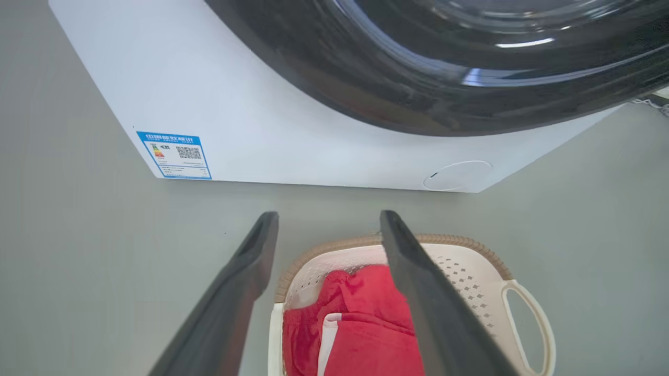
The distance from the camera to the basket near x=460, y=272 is 0.34 meters.
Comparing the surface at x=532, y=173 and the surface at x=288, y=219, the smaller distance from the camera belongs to the surface at x=288, y=219.
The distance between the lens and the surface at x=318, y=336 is 0.31 meters.
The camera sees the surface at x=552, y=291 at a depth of 0.46 meters.
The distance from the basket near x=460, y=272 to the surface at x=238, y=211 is 0.33 meters.
